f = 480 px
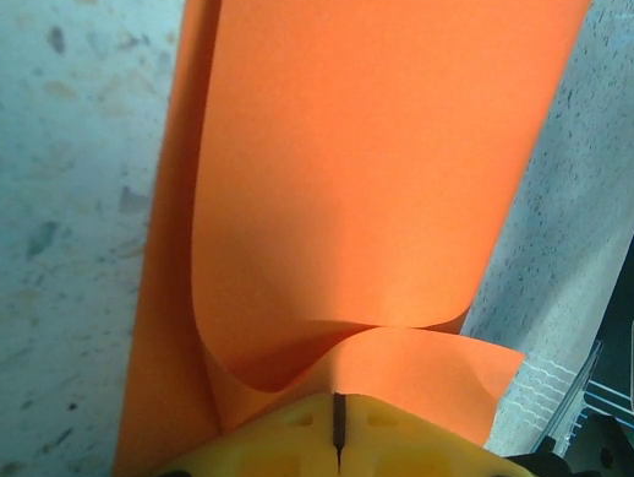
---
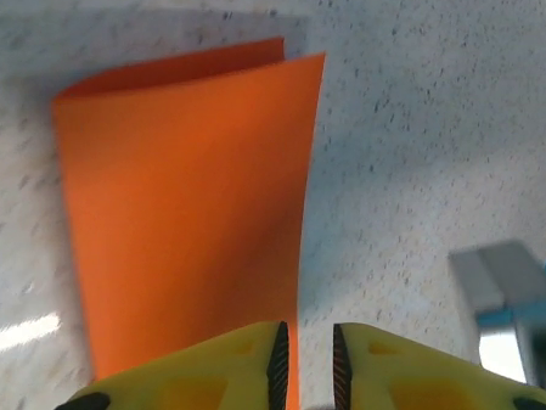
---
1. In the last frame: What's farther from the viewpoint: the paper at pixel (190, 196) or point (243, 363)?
The paper at pixel (190, 196).
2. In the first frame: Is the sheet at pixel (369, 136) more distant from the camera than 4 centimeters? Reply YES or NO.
YES.
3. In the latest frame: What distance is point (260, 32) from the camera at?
16.6 centimeters.
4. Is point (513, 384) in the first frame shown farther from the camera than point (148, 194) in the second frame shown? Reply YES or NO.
YES.
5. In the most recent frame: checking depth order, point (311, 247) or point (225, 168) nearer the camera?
Point (225, 168).
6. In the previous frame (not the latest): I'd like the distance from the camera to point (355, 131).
7.6 centimeters.
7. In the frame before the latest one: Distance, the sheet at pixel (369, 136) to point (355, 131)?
0.4 centimeters.
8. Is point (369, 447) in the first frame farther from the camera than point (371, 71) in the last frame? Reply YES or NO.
NO.
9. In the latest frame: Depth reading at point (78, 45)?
12.8 centimeters.
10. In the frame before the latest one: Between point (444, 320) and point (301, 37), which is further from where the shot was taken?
Point (444, 320).
